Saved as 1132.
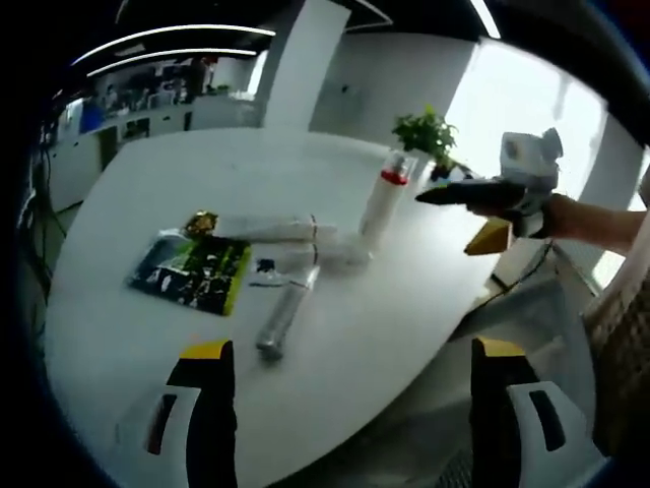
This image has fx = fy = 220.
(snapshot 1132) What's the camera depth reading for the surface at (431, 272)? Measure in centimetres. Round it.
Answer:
36
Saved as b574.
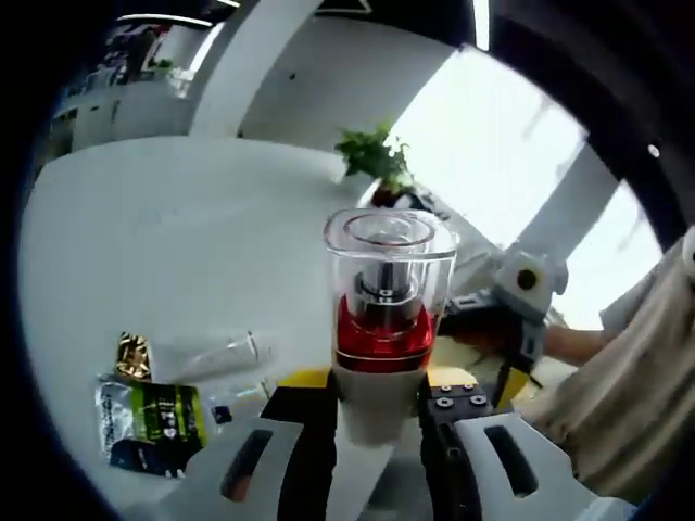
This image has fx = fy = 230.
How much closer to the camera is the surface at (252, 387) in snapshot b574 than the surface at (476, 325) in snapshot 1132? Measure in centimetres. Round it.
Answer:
6
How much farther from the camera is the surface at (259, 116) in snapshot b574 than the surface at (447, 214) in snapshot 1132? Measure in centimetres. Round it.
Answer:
169
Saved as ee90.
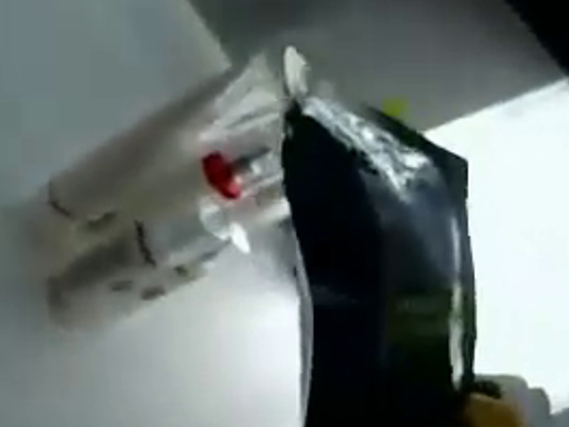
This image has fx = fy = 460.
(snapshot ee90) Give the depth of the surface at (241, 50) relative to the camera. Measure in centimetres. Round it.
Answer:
291
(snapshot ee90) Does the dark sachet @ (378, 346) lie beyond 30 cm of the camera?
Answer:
No
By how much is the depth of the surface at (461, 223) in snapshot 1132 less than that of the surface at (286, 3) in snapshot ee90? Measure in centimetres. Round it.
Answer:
223
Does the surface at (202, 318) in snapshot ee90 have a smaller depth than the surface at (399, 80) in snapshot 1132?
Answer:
Yes
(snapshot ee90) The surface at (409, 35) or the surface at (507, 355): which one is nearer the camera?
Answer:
surface at (507, 355)
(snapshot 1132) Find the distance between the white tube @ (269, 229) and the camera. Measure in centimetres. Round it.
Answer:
30
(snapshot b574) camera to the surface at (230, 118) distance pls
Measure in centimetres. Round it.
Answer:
187
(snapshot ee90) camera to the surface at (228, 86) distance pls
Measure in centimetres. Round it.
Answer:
23
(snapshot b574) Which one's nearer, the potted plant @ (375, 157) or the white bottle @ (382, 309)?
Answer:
white bottle
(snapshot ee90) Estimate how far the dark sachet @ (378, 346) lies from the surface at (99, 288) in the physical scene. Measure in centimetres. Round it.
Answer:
20
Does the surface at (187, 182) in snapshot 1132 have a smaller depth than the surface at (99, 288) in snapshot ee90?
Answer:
No
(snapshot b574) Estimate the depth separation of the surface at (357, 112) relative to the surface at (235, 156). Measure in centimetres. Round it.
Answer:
147
